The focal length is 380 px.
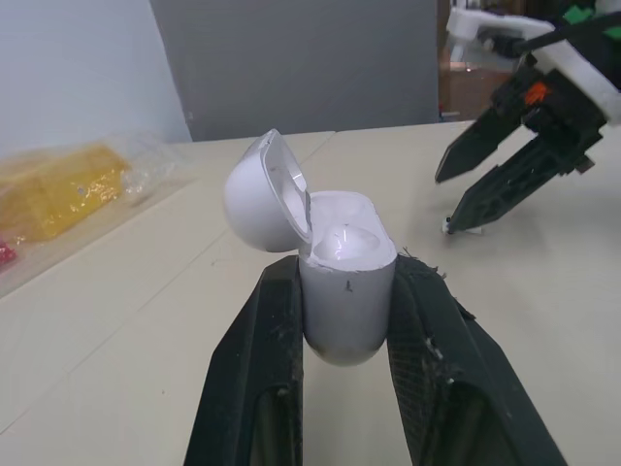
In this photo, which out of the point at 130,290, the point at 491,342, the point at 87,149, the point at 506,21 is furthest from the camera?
the point at 87,149

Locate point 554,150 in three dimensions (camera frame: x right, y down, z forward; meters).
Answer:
(0.130, -0.044, 0.201)

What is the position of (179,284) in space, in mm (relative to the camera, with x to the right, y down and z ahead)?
(-104, 41, 301)

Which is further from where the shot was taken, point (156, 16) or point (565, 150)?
point (156, 16)

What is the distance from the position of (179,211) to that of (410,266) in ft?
1.288

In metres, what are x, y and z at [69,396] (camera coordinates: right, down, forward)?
(-0.139, 0.094, 0.215)

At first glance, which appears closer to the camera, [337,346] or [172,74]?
[337,346]

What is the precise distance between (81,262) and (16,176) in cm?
14.7

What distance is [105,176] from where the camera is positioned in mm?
457

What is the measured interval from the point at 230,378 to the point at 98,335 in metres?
0.243

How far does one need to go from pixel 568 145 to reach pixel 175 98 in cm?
83.0

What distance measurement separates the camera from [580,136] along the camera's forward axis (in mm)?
194

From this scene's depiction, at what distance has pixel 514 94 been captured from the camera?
0.212 meters

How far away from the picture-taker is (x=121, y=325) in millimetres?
265

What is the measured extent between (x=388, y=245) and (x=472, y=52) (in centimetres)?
17.9

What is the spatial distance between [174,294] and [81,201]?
0.732ft

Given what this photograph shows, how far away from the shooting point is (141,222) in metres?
0.420

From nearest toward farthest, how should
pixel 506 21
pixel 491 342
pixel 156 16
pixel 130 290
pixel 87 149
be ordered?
pixel 491 342 → pixel 506 21 → pixel 130 290 → pixel 87 149 → pixel 156 16

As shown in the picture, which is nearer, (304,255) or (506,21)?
(304,255)

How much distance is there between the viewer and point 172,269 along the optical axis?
1.067ft

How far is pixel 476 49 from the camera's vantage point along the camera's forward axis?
0.208 metres

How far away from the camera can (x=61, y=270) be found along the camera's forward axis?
0.348 m

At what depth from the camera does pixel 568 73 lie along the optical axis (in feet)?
0.615
